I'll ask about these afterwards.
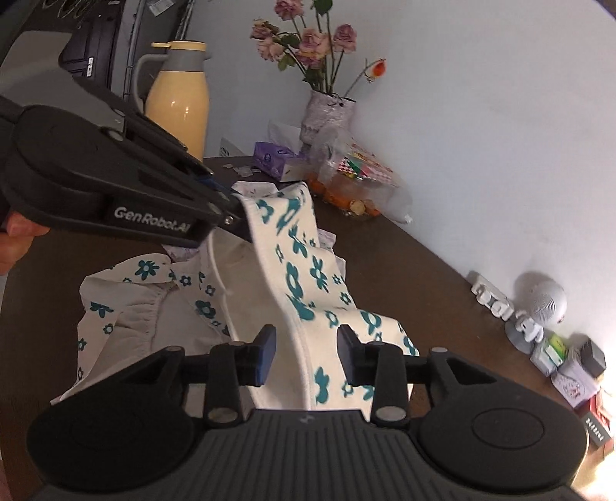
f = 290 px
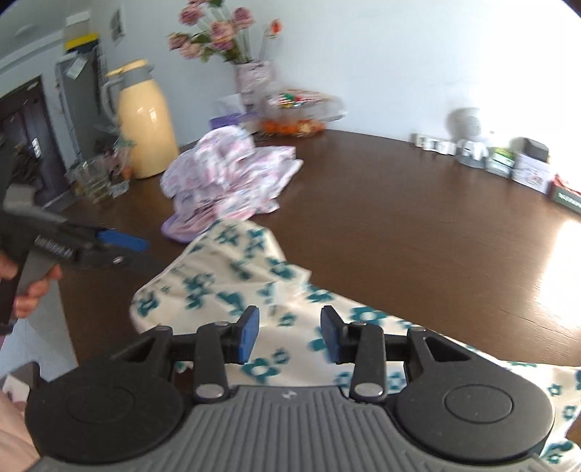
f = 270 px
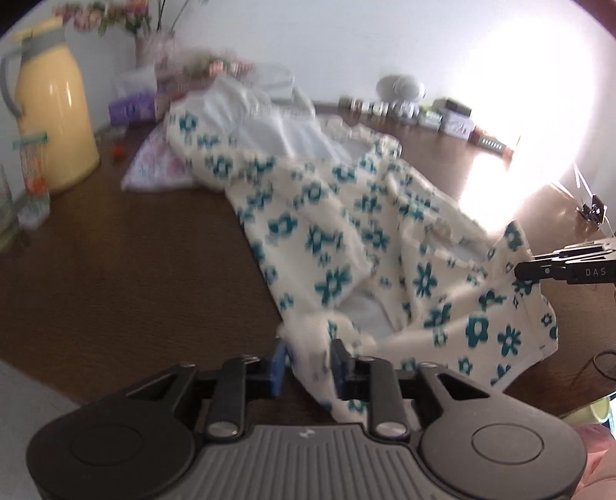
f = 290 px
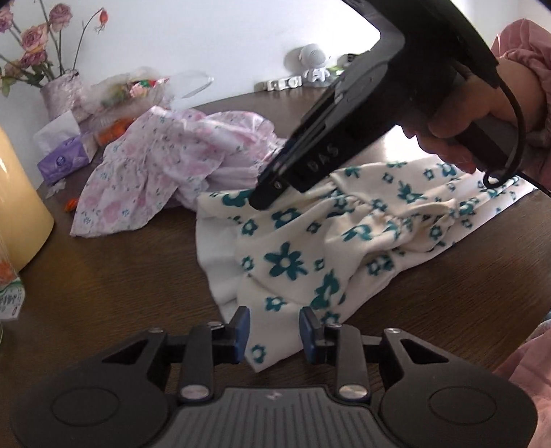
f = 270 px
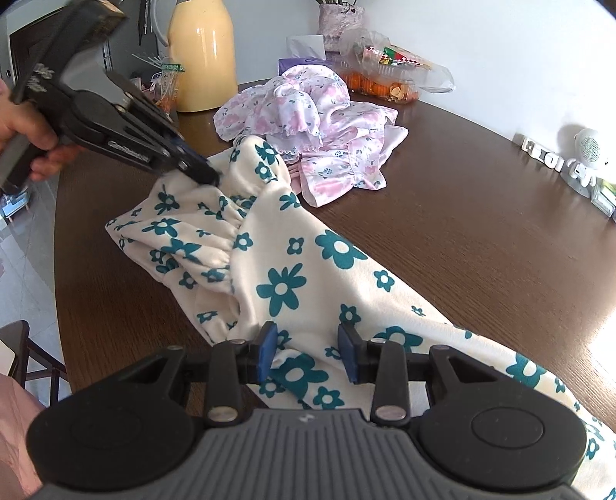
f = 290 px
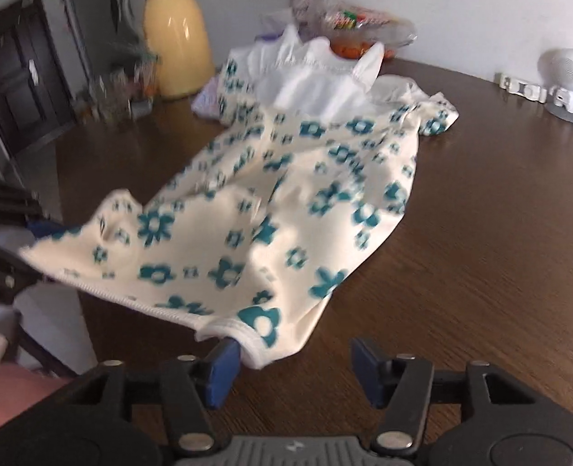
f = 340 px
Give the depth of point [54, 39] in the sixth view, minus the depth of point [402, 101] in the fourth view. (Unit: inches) 118.9 inches.
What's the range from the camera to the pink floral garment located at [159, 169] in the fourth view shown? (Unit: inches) 11.2 inches.
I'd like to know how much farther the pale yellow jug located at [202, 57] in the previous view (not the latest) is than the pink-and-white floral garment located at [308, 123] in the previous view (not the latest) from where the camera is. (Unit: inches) 5.8 inches.
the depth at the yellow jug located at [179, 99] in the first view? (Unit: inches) 17.3 inches.
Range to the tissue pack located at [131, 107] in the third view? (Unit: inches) 19.6 inches.
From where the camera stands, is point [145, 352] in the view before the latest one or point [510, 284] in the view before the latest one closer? Point [145, 352] in the view before the latest one.
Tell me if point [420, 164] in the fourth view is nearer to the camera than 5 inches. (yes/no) No.
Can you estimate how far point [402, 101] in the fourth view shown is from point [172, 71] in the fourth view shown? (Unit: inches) 27.9 inches.
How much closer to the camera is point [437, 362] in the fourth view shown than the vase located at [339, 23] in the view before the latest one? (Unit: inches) 19.1 inches.
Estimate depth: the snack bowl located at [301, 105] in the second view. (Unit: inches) 25.0 inches.
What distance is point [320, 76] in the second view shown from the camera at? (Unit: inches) 27.0 inches.
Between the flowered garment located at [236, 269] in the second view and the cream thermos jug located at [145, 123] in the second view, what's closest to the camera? The flowered garment.
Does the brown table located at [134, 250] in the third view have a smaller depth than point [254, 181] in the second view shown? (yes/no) Yes.
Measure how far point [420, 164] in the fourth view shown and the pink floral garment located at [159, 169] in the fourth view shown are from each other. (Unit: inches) 11.5 inches.
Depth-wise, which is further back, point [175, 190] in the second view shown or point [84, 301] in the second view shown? Point [175, 190] in the second view shown.
